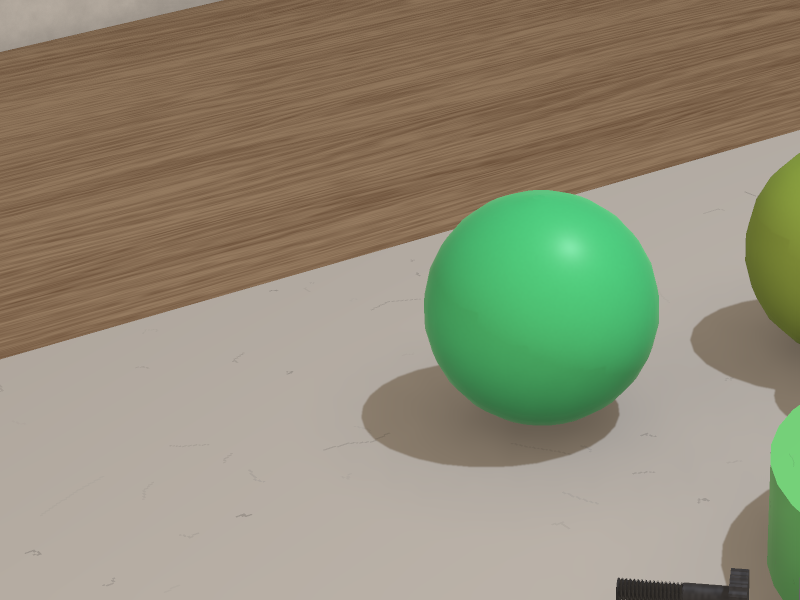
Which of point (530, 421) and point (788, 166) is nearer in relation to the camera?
point (530, 421)

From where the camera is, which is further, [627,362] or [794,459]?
[627,362]

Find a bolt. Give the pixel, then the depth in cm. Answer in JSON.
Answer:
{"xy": [685, 589], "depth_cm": 38.6}

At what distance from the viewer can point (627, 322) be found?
0.444 meters

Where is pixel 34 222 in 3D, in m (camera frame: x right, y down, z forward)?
(-0.520, -0.110, 2.739)

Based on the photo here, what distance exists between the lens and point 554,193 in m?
0.458

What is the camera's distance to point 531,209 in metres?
0.449

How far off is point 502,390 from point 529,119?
8.642 ft

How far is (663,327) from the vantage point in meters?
0.520

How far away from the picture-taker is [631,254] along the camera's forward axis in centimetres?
45.0

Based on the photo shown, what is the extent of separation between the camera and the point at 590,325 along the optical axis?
1.442ft

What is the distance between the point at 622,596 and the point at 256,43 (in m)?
3.202

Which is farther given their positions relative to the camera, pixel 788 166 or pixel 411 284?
pixel 411 284

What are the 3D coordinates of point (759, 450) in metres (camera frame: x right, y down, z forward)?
(0.085, 0.035, 0.454)

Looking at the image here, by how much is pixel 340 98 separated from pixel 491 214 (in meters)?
2.771

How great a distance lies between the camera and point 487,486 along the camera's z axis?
44.5 cm

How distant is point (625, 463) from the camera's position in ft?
1.481
